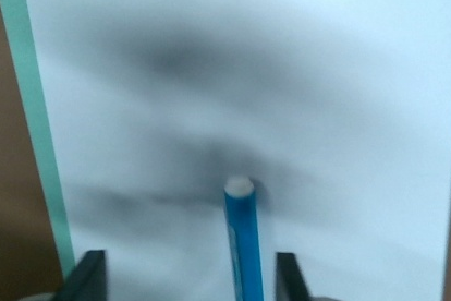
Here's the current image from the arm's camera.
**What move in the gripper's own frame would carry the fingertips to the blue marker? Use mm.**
right 24 mm, down 35 mm, forward 66 mm

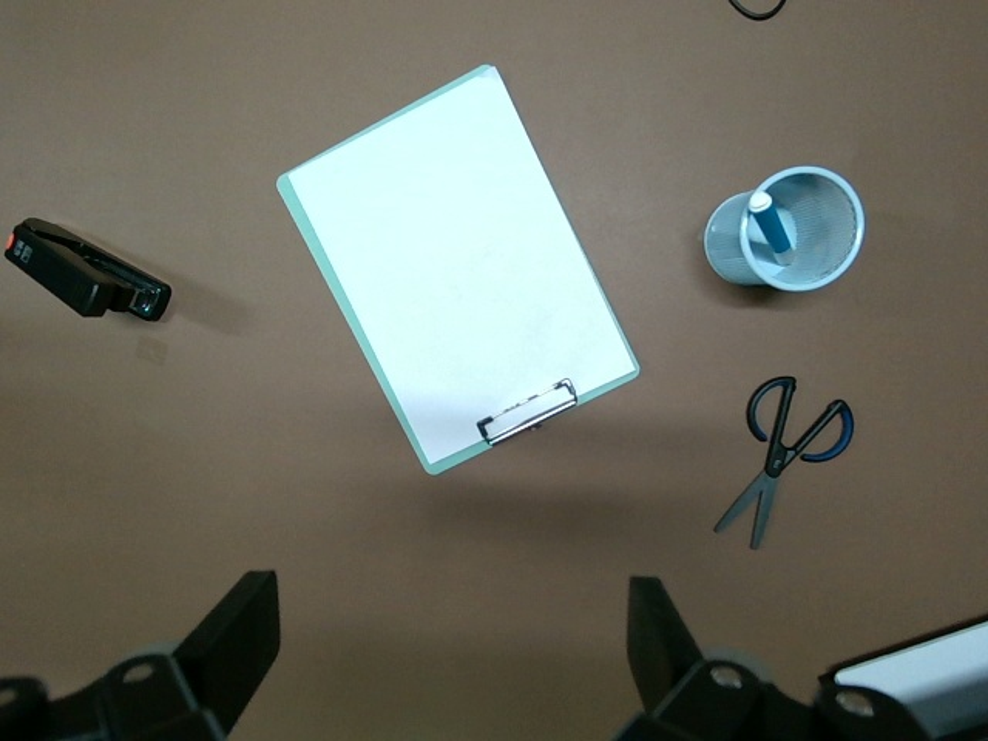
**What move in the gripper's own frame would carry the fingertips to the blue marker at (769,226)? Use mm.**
right 220 mm, up 137 mm, forward 303 mm

